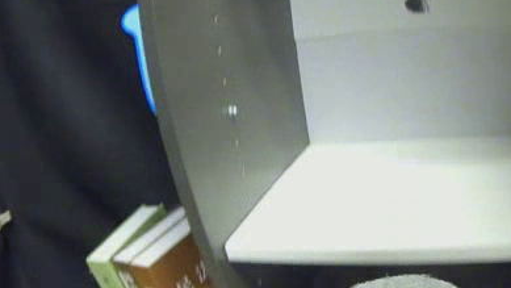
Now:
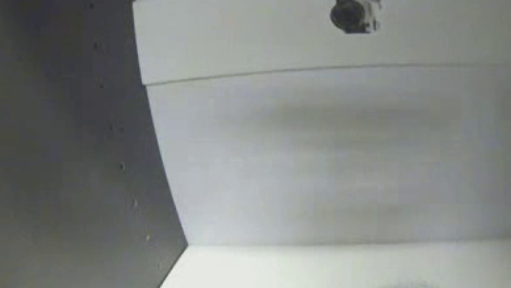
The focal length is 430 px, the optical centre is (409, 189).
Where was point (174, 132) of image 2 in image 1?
[311, 68]
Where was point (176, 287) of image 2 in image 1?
[304, 160]
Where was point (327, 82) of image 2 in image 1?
[403, 40]
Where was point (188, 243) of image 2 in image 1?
[310, 141]
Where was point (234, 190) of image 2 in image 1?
[345, 104]
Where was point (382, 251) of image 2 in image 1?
[434, 142]
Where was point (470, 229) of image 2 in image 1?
[488, 129]
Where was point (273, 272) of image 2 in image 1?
[367, 152]
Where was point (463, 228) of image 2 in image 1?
[483, 128]
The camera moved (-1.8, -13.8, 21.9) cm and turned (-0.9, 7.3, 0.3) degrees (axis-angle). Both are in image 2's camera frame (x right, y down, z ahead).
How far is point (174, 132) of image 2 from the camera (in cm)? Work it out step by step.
In image 1: (311, 68)
Lens distortion: too large to triangulate
Estimated depth: about 28.8 cm
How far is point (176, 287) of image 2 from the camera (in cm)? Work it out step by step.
In image 1: (304, 160)
Lens distortion: too large to triangulate
Estimated depth: about 29.6 cm
